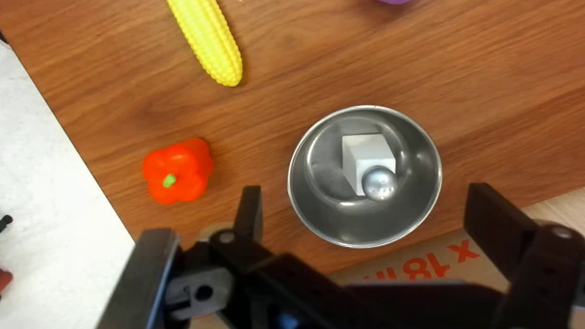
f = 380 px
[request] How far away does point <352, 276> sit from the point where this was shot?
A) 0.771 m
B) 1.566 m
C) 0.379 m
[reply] C) 0.379 m
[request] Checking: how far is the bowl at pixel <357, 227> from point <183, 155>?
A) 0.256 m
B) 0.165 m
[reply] B) 0.165 m
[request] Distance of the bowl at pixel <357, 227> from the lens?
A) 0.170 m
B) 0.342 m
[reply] B) 0.342 m
